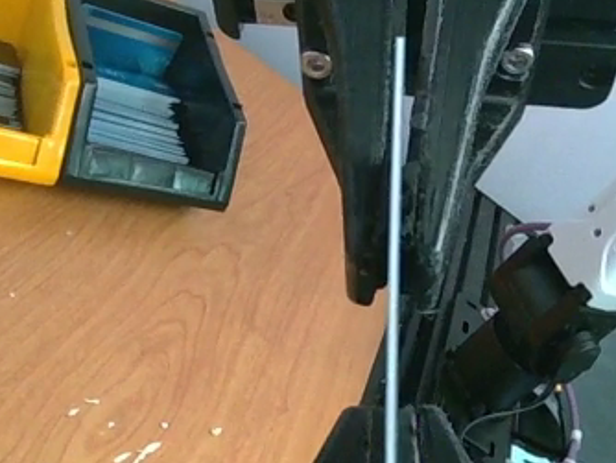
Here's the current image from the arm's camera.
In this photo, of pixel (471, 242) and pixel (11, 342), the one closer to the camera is pixel (11, 342).
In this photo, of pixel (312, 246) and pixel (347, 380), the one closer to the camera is pixel (347, 380).
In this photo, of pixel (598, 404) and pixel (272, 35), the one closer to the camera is pixel (598, 404).
